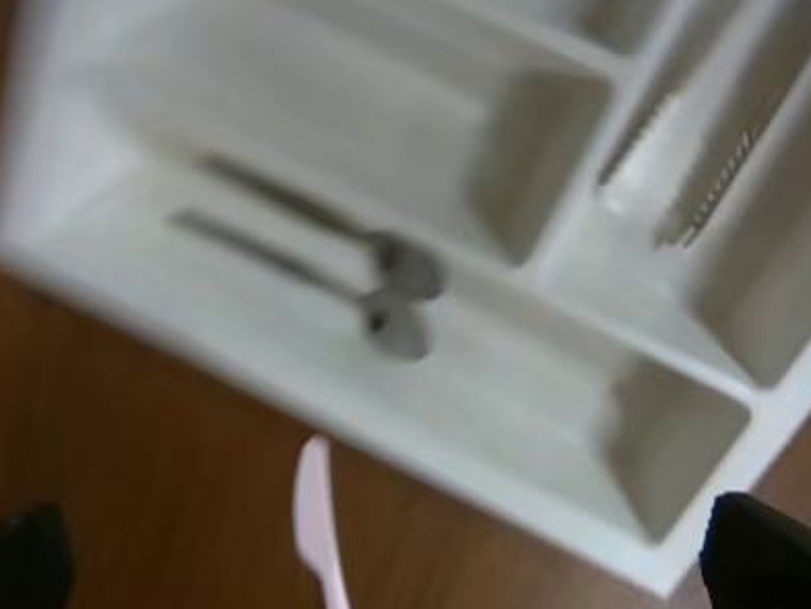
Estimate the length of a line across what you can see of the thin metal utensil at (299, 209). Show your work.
Physical span ≈ 12.3 cm
Edge pixels: (204, 157), (443, 288)
Span in pixels = sqrt((443 - 204)^2 + (288 - 157)^2) = 273 px
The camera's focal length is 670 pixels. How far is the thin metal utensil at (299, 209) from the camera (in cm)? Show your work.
Distance = focal length * physical span / span in pixels = 670 * 12.3 / 273 = 30.2 cm
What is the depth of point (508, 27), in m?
0.221
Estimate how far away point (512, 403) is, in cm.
30.3
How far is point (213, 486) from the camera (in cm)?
36.6
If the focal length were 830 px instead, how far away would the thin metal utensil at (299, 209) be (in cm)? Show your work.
Distance = focal length * physical span / span in pixels = 830 * 12.3 / 273 = 37.4 cm
